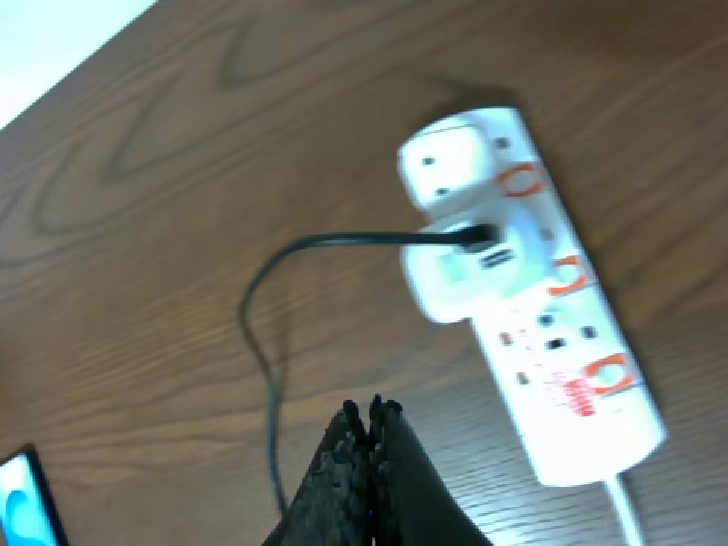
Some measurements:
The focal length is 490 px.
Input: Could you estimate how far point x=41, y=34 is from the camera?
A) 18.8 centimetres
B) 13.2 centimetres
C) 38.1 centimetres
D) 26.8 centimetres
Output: C
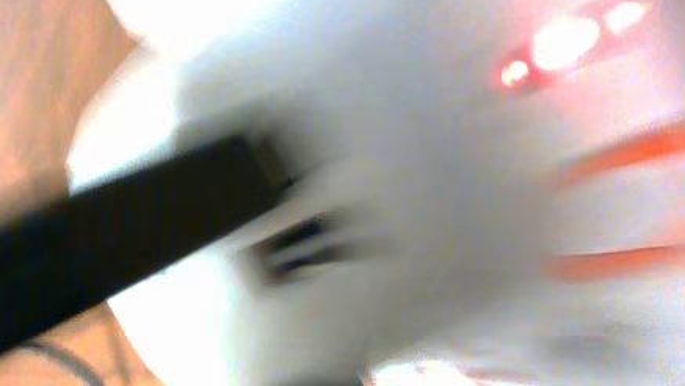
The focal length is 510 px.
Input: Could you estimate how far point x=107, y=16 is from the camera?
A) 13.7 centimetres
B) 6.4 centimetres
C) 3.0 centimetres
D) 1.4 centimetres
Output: A
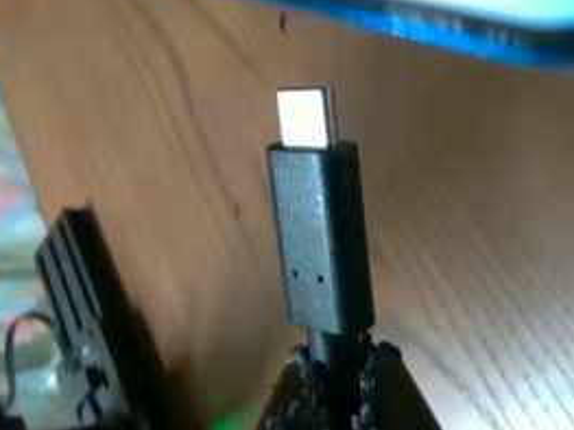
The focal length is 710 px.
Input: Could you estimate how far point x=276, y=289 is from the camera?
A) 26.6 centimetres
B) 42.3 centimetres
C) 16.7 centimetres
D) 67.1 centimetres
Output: B
